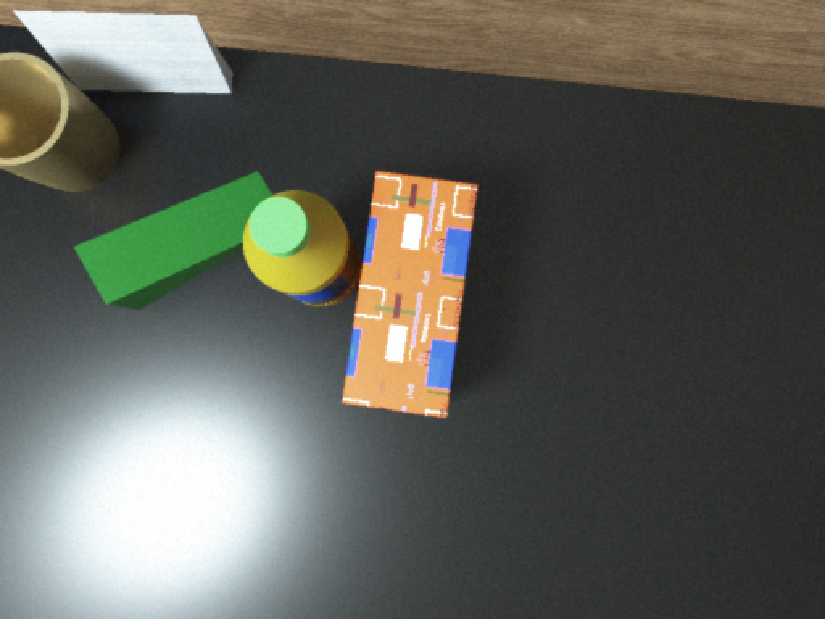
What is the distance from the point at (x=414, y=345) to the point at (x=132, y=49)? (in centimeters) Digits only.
29.2
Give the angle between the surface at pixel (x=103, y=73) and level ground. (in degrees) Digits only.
77
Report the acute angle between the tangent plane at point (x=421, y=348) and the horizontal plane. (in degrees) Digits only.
0
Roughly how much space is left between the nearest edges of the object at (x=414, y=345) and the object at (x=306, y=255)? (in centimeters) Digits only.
1.0
